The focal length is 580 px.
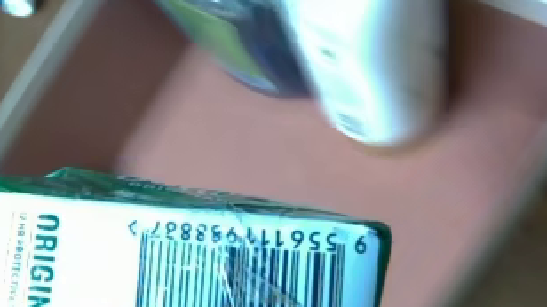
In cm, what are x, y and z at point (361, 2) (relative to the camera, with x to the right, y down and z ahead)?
(2.1, -3.7, 15.6)

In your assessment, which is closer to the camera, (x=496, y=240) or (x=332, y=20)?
(x=332, y=20)

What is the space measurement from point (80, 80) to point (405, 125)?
0.149 m

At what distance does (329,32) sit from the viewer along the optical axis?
17.1 centimetres

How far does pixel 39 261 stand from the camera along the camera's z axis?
6.9cm

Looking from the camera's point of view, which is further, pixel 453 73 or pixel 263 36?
pixel 453 73

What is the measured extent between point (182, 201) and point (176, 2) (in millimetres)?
164

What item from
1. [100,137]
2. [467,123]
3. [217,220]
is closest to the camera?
[217,220]

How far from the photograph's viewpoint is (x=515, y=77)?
226 millimetres

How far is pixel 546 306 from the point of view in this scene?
0.825 feet

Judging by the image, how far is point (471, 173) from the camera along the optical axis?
274mm

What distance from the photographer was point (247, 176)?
0.302 meters

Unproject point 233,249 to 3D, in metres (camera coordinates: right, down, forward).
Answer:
(-0.005, 0.012, 0.072)

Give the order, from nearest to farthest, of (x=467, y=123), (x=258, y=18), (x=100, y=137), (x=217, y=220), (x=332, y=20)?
(x=217, y=220) → (x=332, y=20) → (x=258, y=18) → (x=467, y=123) → (x=100, y=137)

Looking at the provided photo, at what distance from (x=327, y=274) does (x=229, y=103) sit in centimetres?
25.0

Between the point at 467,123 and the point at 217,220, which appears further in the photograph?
the point at 467,123

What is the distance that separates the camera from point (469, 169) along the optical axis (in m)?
0.275

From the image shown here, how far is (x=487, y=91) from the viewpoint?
282 mm

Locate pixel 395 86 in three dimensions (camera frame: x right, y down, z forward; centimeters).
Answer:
(3.7, -2.1, 19.7)

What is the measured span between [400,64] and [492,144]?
4.27 inches

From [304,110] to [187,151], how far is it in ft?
0.216

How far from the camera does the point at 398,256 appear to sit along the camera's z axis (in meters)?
0.271
